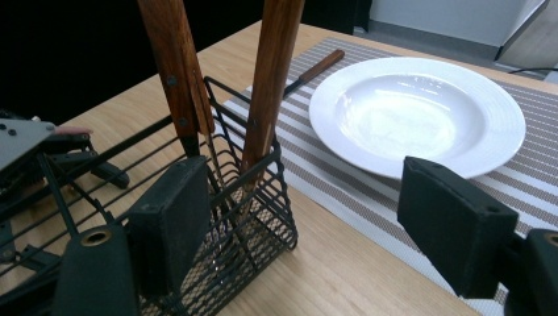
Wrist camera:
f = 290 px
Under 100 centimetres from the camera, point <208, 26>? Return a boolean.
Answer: False
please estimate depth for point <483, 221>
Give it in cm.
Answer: 6.6 centimetres.
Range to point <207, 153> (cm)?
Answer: 35.7 centimetres.
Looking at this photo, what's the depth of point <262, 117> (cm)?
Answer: 13.5 centimetres.
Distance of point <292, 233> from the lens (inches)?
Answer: 9.3 inches.
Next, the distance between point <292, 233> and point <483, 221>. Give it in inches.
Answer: 7.1 inches.
